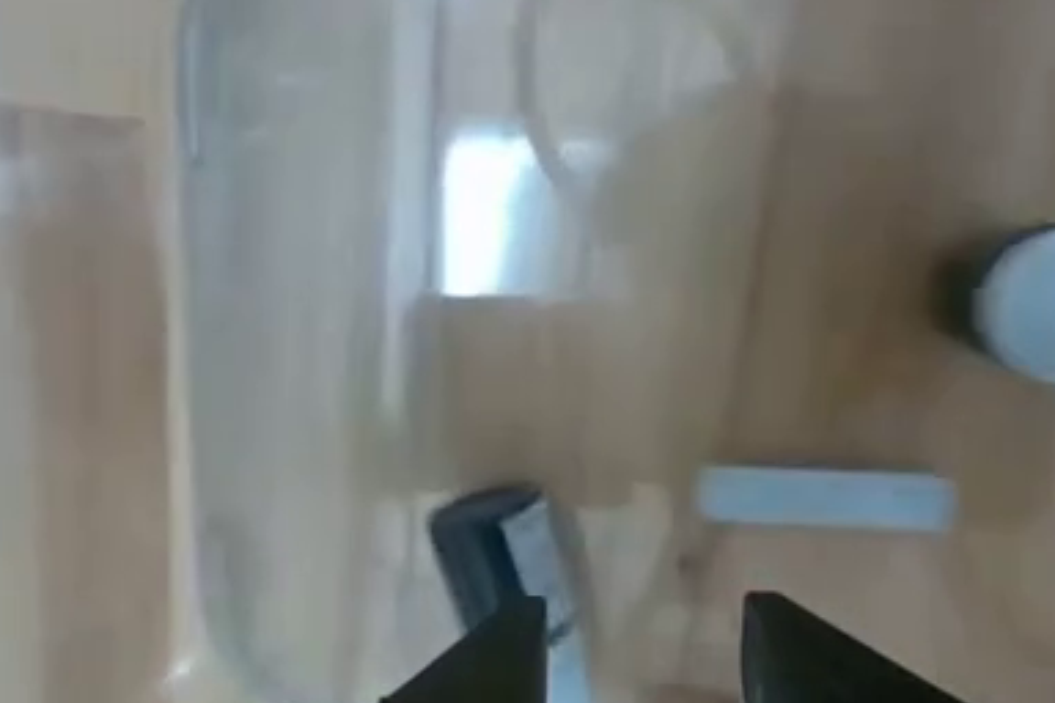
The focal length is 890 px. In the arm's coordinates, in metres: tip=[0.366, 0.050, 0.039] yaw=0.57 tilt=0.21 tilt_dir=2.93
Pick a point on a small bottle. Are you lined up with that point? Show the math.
Small bottle: pixel (512, 556)
Where the gripper would land: (669, 543)
Offset right in the picture ≈ -0.025 m
Offset up in the picture ≈ 0.000 m
Picture right, in the arm's axes = (cos(yaw), sin(yaw)) = (cos(0.57), sin(0.57)) = (0.842, 0.540)
Picture up, in the arm's axes = (-sin(yaw), cos(yaw)) = (-0.540, 0.842)
Move = offset right * picture right + offset up * picture up = -0.025 * (0.842, 0.540) + 0.000 * (-0.540, 0.842) = (-0.021, -0.014) m
Goal = tip + move = (0.366, 0.050) + (-0.021, -0.014) = (0.345, 0.036) m
Distance to move = sqrt((-0.021)^2 + (-0.014)^2) = 0.025 m
Lined up (within 0.02 m)? 0.025 >= 0.02, so no
